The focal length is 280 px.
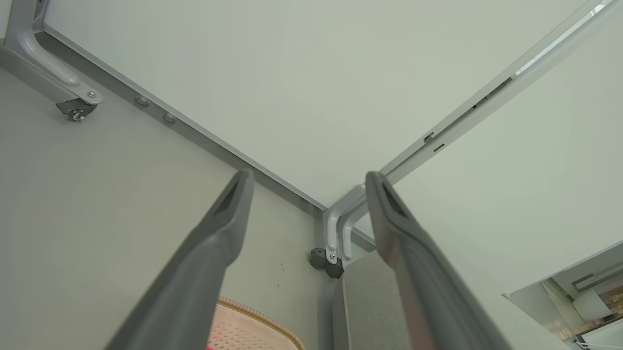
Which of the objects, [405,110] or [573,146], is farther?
[573,146]

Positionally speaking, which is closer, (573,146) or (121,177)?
(121,177)

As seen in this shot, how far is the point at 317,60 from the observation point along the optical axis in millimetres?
675

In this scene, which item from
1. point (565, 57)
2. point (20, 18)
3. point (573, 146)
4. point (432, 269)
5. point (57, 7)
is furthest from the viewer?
point (573, 146)

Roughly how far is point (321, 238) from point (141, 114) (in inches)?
26.63

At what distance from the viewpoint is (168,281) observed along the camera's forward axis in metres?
0.064

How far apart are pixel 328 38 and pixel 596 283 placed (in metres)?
5.511

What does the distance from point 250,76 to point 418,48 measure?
41.2 centimetres

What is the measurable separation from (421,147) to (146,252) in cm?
75.6

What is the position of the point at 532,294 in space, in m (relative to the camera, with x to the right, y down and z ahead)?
(2.363, 1.279, 3.039)

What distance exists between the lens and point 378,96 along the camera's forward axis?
73.6cm

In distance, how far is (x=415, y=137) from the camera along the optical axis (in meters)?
0.814

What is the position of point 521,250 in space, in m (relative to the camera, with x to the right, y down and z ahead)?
(0.830, 0.300, 1.129)

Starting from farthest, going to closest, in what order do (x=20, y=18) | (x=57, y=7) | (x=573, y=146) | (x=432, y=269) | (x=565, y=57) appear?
(x=573, y=146) → (x=565, y=57) → (x=57, y=7) → (x=20, y=18) → (x=432, y=269)

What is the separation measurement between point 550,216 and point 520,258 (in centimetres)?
24.3

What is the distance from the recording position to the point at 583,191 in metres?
0.942

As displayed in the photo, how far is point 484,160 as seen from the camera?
860 mm

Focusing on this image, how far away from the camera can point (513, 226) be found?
3.418 ft

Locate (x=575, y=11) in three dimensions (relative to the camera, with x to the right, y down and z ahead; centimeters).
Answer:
(60.0, -37.0, 61.1)

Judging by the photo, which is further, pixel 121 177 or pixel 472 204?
pixel 472 204

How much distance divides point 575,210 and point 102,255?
1.405m

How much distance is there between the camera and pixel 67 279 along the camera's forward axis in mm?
436

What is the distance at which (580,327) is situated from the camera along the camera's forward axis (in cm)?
355.3
